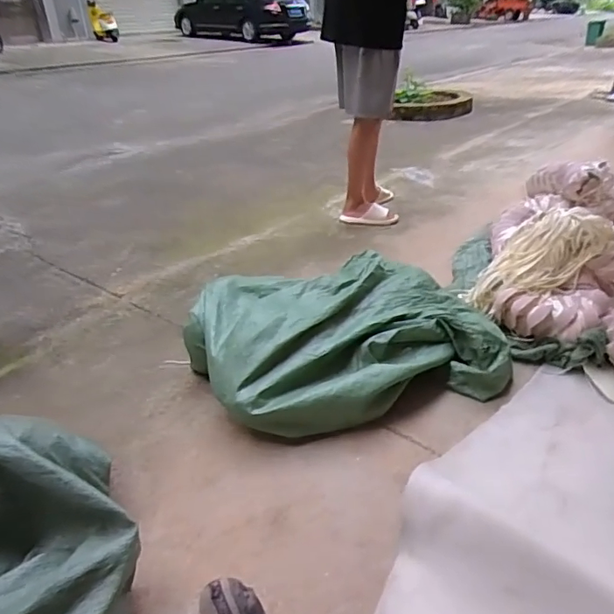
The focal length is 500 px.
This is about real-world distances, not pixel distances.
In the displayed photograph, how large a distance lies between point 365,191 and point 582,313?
58.03 inches

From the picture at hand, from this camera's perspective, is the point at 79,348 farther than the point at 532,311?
Yes

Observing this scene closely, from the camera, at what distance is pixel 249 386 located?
117.4cm

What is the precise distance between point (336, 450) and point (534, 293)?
0.76 meters

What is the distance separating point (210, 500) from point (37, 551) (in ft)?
1.11

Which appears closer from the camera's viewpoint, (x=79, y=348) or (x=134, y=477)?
(x=134, y=477)

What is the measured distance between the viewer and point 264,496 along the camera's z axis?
1080 millimetres

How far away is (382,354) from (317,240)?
3.934 ft

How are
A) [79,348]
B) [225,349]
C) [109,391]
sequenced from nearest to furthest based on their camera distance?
1. [225,349]
2. [109,391]
3. [79,348]

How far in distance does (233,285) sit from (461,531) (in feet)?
2.90

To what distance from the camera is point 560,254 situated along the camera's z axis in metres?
1.46

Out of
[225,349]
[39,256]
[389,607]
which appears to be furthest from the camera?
[39,256]

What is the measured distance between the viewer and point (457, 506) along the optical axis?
963 mm

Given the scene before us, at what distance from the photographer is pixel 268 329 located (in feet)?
4.04

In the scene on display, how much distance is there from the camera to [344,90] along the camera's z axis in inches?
92.46

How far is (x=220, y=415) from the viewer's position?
1.30m

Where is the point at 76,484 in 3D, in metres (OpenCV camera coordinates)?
(-0.382, 0.295, 0.821)

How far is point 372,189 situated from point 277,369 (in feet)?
5.79

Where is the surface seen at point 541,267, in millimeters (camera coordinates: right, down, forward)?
(701, -119, 1478)

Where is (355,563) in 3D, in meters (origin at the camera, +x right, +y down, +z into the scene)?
(0.091, 0.483, 0.933)

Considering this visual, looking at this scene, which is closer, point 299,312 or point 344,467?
point 344,467

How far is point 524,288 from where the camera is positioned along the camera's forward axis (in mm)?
1473

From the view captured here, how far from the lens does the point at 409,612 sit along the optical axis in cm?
84.9
